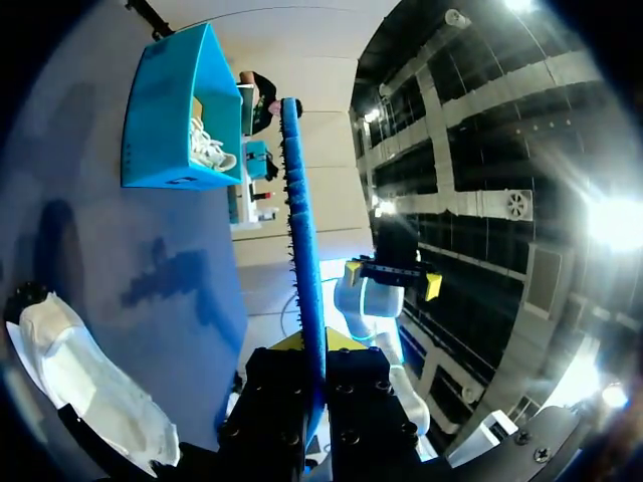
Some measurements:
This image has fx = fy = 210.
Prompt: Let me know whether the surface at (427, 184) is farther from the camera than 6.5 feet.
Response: yep

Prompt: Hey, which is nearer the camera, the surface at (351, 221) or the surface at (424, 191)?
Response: surface at (351, 221)

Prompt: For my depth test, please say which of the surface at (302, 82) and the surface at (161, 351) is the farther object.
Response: surface at (302, 82)

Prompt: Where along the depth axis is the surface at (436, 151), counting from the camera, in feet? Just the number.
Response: 11.7

